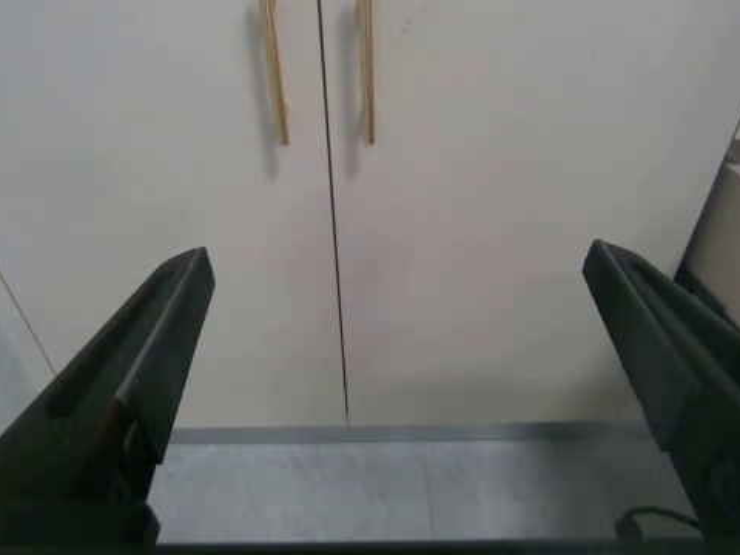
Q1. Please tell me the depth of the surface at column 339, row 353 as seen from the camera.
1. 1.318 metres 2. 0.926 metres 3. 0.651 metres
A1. 3

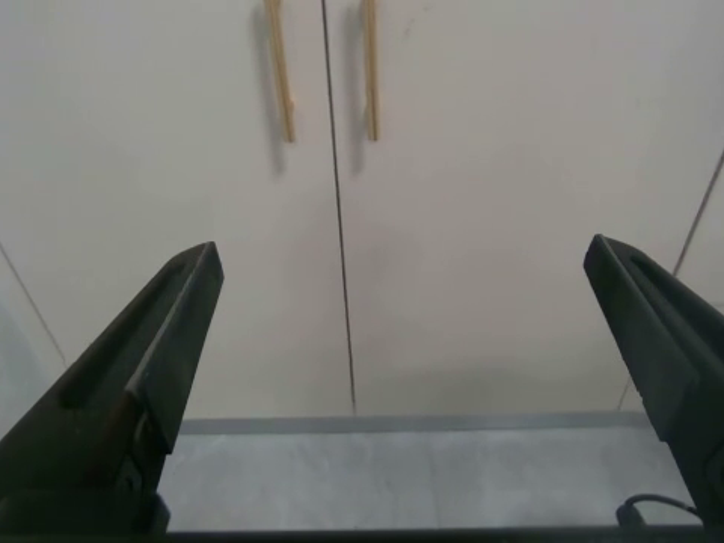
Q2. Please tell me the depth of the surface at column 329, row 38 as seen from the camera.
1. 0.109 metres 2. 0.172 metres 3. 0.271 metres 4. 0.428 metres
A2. 4

